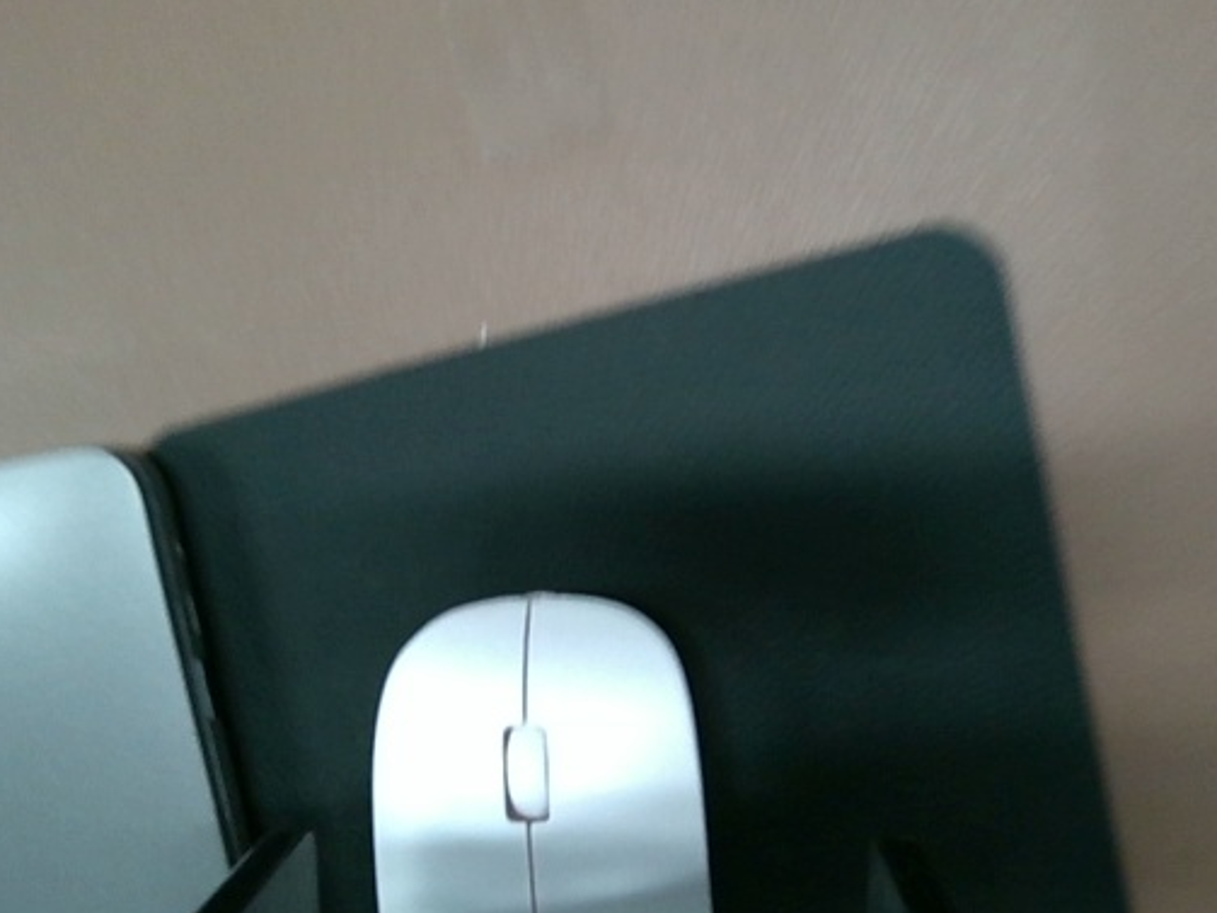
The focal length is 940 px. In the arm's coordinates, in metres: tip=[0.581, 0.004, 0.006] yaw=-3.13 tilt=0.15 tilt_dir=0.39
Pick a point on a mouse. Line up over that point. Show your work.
Mouse: pixel (538, 843)
Where the gripper would land: (594, 859)
Gap right in the picture ≈ -0.007 m
Gap up in the picture ≈ 0.008 m
Picture right, in the arm's axes = (cos(yaw), sin(yaw)) = (cos(-3.13), sin(-3.13)) = (-1.000, -0.012)
Picture up, in the arm's axes = (-sin(yaw), cos(yaw)) = (0.012, -1.000)
Move = gap right × picture right + gap up × picture up = -0.007 × (-1.000, -0.012) + 0.008 × (0.012, -1.000) = (0.007, -0.008) m
New position = tip + move = (0.581, 0.004) + (0.007, -0.008) = (0.588, -0.004) m
Distance to move = √(0.007² + (-0.008)²) = 0.011 m
Lined up to begin with (within 0.02 m)? 0.011 < 0.02, so yes
